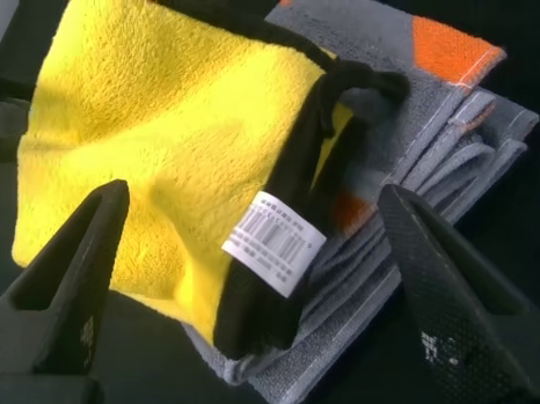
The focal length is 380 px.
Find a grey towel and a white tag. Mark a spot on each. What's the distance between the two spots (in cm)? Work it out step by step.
Grey towel: pixel (364, 278), depth: about 17.4 cm
White tag: pixel (275, 242), depth: about 12.9 cm
Offset in the image plane: about 5.1 cm
Depth offset = 17.4 - 12.9 = 4.5 cm
Distance = sqrt(offset in the image plane^2 + depth offset^2) = sqrt(5.1^2 + 4.5^2) = 6.8 cm
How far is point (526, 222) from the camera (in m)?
0.161
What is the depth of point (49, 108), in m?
0.162
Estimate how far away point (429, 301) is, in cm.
10.0
